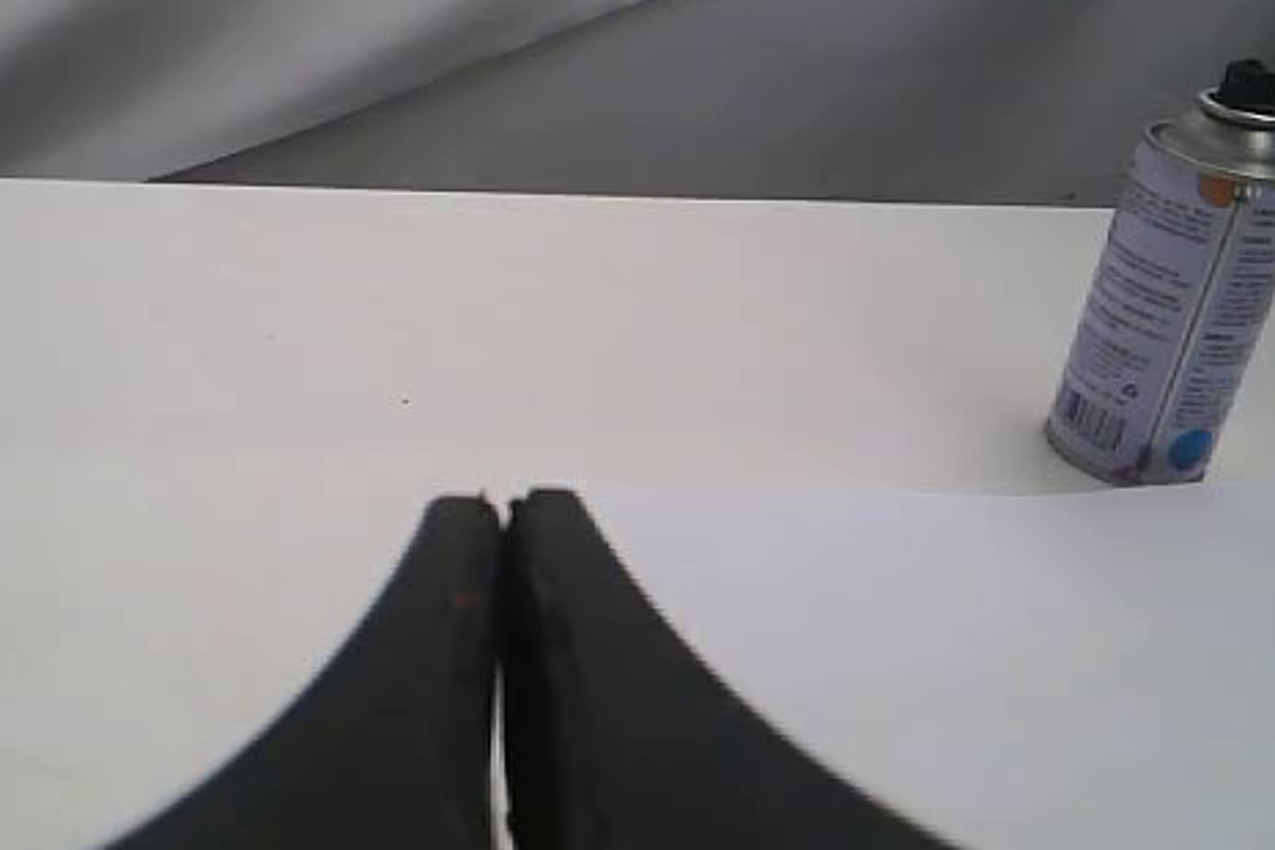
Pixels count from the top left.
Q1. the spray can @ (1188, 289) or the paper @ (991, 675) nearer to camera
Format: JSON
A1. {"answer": "paper"}

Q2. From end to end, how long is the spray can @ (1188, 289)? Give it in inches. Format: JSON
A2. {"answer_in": 6.6}

